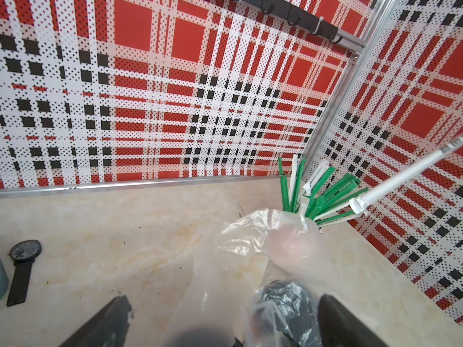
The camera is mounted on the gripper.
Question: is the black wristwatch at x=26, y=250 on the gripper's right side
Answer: no

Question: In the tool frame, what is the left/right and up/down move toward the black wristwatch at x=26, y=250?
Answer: left: 33.8 centimetres / down: 16.8 centimetres

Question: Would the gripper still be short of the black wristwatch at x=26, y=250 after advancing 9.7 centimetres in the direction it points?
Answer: yes

